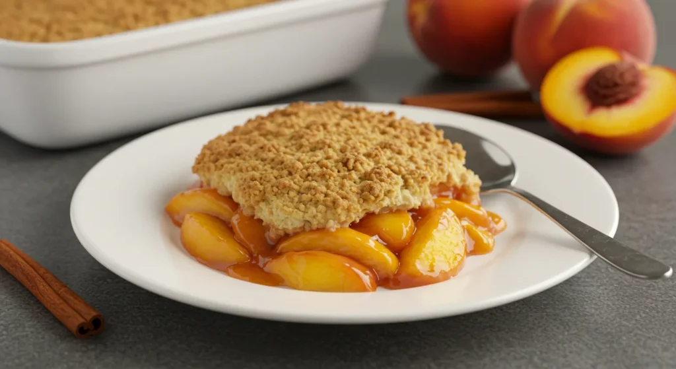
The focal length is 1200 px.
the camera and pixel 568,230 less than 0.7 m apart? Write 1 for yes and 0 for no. 1
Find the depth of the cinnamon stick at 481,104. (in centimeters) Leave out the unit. 73.5
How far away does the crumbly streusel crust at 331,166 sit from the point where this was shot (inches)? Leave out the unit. 20.0
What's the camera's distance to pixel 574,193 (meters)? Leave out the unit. 0.549
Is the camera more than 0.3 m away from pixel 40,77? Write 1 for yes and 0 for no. 1
